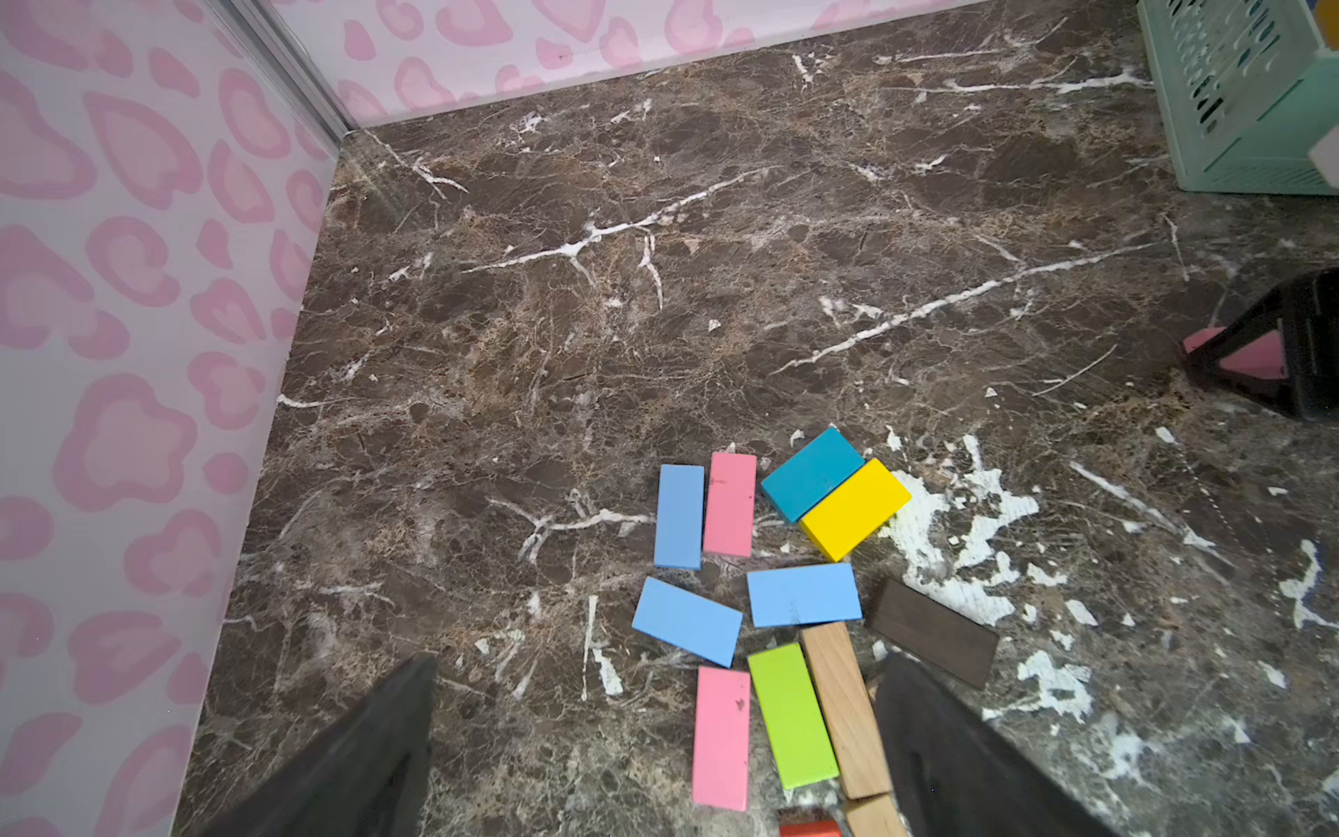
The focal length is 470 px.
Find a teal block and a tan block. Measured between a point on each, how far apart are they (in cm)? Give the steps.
Teal block: at (811, 475), depth ≈ 29.4 cm
Tan block: at (843, 707), depth ≈ 24.7 cm
Gap in the image plane ≈ 11.0 cm
Depth gap = 29.4 - 24.7 = 4.7 cm
Distance = √(gap in the image plane² + depth gap²) = √(11.0² + 4.7²) = 12.0 cm
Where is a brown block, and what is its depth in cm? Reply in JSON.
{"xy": [933, 632], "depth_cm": 25.4}
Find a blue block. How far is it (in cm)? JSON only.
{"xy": [678, 515], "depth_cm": 29.7}
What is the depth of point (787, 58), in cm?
45.1
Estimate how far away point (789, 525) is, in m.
0.298
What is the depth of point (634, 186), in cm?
42.1
